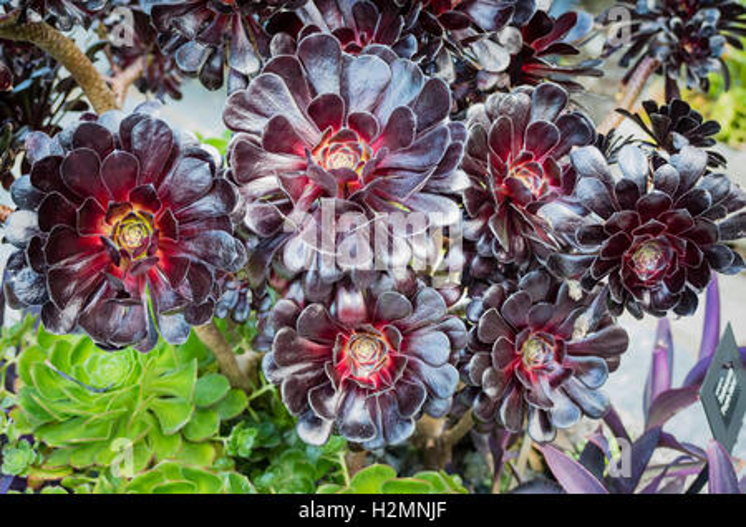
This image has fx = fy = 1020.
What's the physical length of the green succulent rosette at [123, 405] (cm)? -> 20.4 cm.
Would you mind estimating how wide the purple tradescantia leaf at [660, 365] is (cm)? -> Maybe 2.1 cm.
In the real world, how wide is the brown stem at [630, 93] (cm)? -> My estimate is 1.6 cm.
